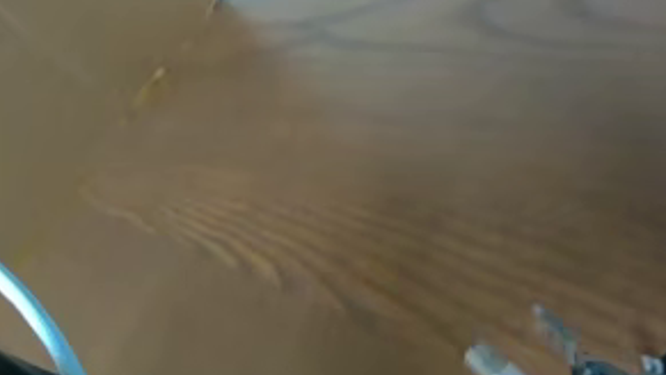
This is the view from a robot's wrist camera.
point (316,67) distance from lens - 0.690 metres
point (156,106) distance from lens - 0.909 metres
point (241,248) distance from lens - 0.577 metres
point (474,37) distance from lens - 0.556 metres
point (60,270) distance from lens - 0.781 metres
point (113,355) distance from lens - 0.599 metres
